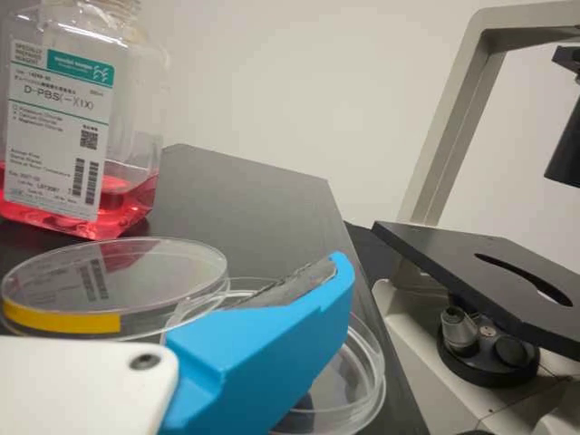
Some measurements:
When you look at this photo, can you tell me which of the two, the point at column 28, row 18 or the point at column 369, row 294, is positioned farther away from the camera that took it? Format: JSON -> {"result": "point at column 369, row 294"}
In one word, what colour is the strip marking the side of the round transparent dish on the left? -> Yellow
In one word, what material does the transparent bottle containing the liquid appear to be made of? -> Plastic
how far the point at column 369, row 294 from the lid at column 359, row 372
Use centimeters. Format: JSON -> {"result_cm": 9}
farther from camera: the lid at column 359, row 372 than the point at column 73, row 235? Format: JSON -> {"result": false}
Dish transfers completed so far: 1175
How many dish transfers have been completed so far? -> A total of 1175 dish transfers have been completed so far.
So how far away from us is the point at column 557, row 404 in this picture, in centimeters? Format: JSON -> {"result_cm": 27}
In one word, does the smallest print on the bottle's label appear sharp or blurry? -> Blurry
